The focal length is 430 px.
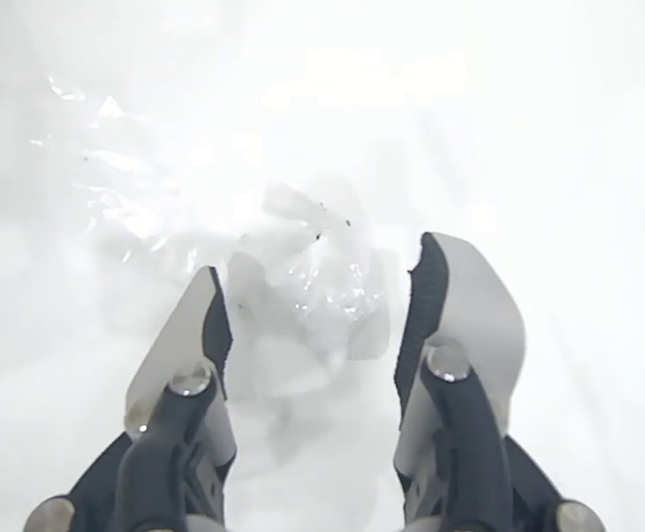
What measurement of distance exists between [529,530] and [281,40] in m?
0.143

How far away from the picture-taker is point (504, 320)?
0.087 m

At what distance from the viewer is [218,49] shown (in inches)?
5.21

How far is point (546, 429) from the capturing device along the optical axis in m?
0.162

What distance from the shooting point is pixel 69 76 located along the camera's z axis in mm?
128

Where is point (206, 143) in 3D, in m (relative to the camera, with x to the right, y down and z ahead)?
(-0.038, -0.039, 0.135)

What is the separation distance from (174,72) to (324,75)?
47 millimetres

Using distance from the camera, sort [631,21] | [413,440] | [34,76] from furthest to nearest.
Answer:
1. [631,21]
2. [34,76]
3. [413,440]

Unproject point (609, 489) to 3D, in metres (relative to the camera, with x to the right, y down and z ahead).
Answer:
(0.124, 0.097, 0.170)

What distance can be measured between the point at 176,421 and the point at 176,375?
0.037 feet

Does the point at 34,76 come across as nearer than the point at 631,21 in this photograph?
Yes

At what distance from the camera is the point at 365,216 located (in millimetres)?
144

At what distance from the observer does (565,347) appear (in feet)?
0.524

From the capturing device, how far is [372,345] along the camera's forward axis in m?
0.150

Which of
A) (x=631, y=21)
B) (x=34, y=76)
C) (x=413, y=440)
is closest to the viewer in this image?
(x=413, y=440)

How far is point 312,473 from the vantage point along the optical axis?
153 millimetres

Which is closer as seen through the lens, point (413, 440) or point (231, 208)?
point (413, 440)

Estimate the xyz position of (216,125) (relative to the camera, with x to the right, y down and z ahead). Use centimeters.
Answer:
(-3.4, -4.5, 13.5)

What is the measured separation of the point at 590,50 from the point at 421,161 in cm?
8.0

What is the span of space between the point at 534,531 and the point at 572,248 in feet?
0.395

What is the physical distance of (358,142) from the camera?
141 mm

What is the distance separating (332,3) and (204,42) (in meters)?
0.043

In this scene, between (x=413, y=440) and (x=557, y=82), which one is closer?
(x=413, y=440)
